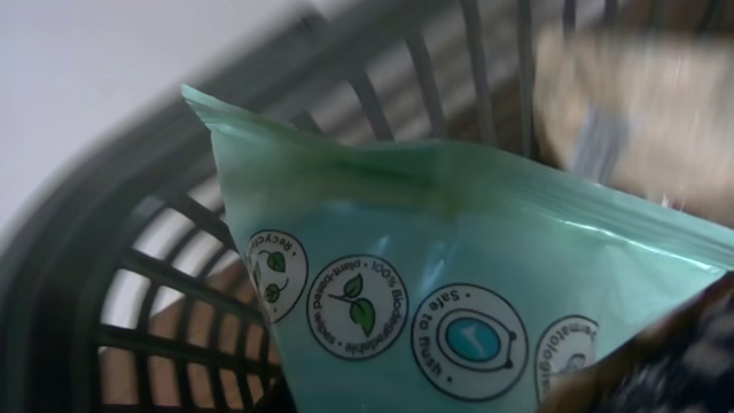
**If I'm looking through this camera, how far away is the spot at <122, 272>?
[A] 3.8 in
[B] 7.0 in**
B

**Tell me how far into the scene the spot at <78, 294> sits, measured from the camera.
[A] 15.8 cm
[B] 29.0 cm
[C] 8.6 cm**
A

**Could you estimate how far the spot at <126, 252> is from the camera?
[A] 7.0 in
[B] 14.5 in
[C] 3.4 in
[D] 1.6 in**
A

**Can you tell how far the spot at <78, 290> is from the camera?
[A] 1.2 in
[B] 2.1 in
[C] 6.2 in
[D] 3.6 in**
C

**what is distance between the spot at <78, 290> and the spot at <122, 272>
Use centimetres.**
2.0 cm

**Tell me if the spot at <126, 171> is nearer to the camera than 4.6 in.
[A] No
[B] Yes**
A

